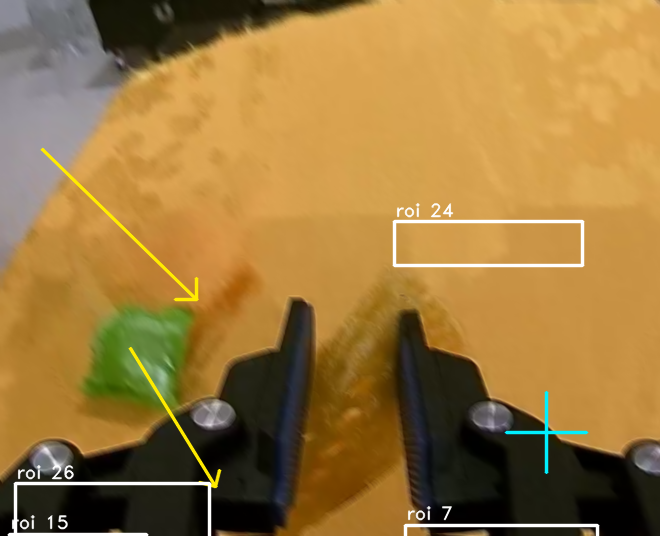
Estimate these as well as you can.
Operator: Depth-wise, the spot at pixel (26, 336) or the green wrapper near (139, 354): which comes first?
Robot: the green wrapper near (139, 354)
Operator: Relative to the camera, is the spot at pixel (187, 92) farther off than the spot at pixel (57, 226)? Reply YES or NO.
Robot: YES
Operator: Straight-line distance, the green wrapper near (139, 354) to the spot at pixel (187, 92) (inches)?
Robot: approximately 11.3 inches
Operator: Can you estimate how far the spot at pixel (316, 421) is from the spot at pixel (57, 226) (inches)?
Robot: approximately 12.0 inches
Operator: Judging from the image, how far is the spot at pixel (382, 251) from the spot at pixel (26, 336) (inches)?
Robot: approximately 8.5 inches
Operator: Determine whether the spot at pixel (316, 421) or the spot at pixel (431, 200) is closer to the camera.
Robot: the spot at pixel (316, 421)
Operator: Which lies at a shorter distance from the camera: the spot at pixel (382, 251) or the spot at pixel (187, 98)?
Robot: the spot at pixel (382, 251)
